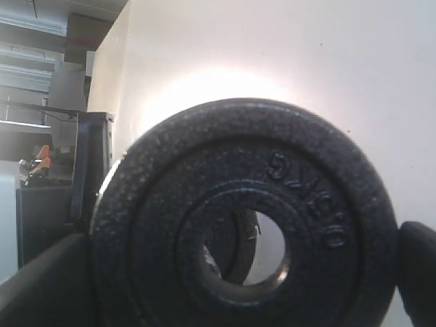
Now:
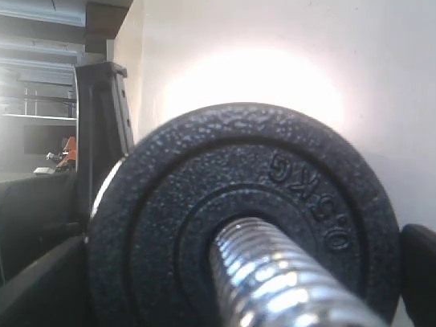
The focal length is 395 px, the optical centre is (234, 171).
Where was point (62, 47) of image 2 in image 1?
[40, 55]
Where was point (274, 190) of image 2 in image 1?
moved
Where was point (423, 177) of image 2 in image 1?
hidden
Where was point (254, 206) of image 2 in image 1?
moved
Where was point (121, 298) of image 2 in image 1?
moved
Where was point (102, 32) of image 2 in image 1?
[83, 43]
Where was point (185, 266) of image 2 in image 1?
moved
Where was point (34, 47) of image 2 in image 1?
[12, 52]
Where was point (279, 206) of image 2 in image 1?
moved
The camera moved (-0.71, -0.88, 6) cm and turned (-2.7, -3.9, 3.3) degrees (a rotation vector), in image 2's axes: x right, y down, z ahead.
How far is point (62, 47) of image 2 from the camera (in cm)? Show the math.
Same point in image 1: (40, 55)
Lens distortion: small
With the camera's turn undone = (40, 55) rotated by (2.7, 3.9, -3.3) degrees = (63, 49)
Parallax in y = 49 - 47 = 2 px, too small to triangulate
Depth ≈ 363.5 cm
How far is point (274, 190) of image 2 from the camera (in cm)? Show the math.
Same point in image 1: it moved, so can't triangulate
Depth ≈ 9.9 cm
